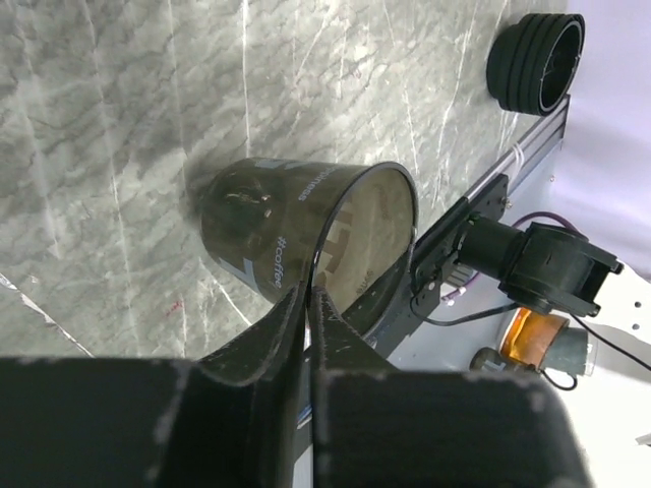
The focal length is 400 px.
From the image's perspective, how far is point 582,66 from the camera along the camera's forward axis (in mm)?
544

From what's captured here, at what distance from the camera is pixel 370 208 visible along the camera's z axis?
20.9cm

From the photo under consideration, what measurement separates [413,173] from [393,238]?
175 mm

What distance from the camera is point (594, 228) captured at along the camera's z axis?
682mm

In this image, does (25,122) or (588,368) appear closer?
(25,122)

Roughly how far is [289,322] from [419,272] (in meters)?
0.346

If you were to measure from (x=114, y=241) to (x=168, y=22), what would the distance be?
107 millimetres

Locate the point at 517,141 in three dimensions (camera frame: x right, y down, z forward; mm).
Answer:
(251, -136, 515)

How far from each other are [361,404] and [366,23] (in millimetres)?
281

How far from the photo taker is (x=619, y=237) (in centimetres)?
66.0

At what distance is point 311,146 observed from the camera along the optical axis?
10.57 inches

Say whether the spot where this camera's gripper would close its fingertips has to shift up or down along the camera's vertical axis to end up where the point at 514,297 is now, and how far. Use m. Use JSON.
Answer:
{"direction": "down", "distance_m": 0.036}

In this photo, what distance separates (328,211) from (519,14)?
0.386 m

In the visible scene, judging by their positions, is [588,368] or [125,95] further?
[588,368]

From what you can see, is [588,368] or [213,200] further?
[588,368]

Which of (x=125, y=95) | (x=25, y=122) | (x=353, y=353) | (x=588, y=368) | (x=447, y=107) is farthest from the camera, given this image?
(x=588, y=368)

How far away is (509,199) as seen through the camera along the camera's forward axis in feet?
1.790

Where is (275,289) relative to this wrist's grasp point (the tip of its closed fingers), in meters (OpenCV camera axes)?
(-0.015, 0.001, 0.023)

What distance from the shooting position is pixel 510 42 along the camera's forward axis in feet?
1.198

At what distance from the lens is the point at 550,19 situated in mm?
350

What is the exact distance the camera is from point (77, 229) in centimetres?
18.6

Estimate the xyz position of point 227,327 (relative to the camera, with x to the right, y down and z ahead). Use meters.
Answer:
(-0.067, 0.056, 0.276)

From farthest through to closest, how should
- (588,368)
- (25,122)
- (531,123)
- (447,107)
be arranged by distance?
(588,368) > (531,123) > (447,107) > (25,122)

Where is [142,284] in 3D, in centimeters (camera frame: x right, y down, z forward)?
(-10.0, 2.1, 21.9)

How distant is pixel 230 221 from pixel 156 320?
8.6cm

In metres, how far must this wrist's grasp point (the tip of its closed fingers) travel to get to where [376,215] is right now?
0.077

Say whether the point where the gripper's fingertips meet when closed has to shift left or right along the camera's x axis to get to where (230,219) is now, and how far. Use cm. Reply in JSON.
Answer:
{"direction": "left", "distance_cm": 4.0}
